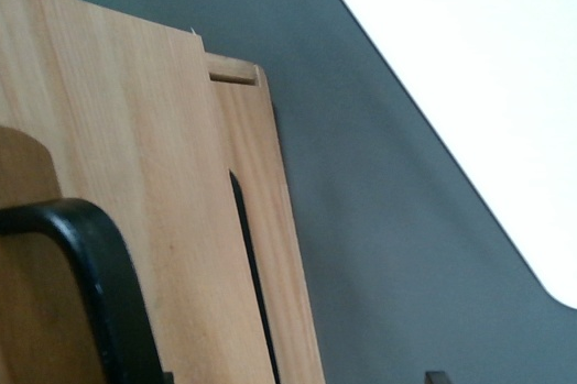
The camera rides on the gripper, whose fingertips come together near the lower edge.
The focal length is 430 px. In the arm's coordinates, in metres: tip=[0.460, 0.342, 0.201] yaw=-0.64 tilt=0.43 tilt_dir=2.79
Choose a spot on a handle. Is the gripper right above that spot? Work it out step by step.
Handle: at (115, 299)
Spot straight below the gripper: (418, 236)
Error right in the image ≈ -0.023 m
Error up in the image ≈ 0.048 m, after correcting for the viewing angle (in raw pixels, the point is below the landing spot)
Image right, in the arm's axes = (cos(yaw), sin(yaw)) = (cos(-0.64), sin(-0.64)) = (0.802, -0.597)
Image up, in the arm's axes = (-sin(yaw), cos(yaw)) = (0.597, 0.802)
Move = error right × image right + error up × image up = -0.023 × (0.802, -0.597) + 0.048 × (0.597, 0.802) = (0.010, 0.052) m
New position = tip + move = (0.460, 0.342) + (0.010, 0.052) = (0.470, 0.394) m
Length of the move = √(0.010² + 0.052²) = 0.053 m
Lined up (within 0.02 m)? 0.053 ≥ 0.02, so no
